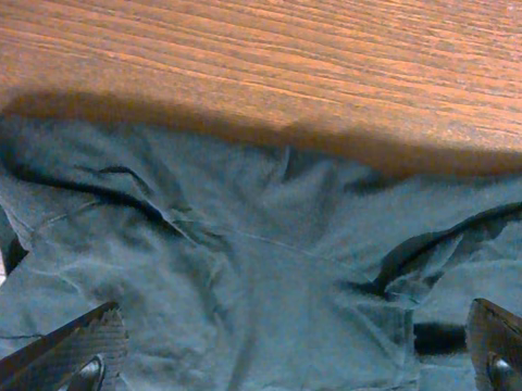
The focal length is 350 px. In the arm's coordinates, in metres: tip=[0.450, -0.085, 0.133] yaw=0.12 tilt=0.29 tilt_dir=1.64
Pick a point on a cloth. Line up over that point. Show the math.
Cloth: pixel (276, 250)
Going straight down, the gripper lands at: (294, 218)
Offset right in the picture ≈ -0.011 m
Offset up in the picture ≈ -0.021 m
Picture right, in the arm's axes = (cos(yaw), sin(yaw)) = (cos(0.12), sin(0.12)) = (0.993, 0.120)
Picture up, in the arm's axes = (-sin(yaw), cos(yaw)) = (-0.120, 0.993)
Move = offset right · picture right + offset up · picture up = -0.011 · (0.993, 0.120) + (-0.021) · (-0.120, 0.993) = (-0.008, -0.022) m
Goal = tip + move = (0.450, -0.085) + (-0.008, -0.022) = (0.442, -0.107) m
Length of the move = √((-0.008)² + (-0.022)²) = 0.023 m
Lined up already (within 0.02 m)? 0.023 ≥ 0.02, so no
